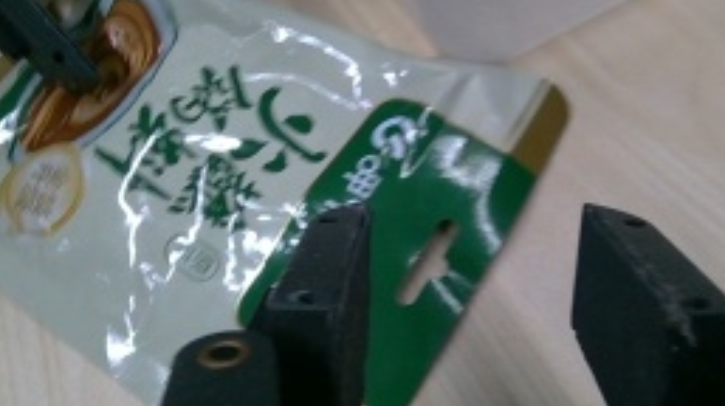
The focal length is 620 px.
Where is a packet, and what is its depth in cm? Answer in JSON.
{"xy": [125, 198], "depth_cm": 17.3}
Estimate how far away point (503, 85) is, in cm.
17.7
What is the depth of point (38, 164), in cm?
18.6
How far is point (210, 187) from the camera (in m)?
0.17
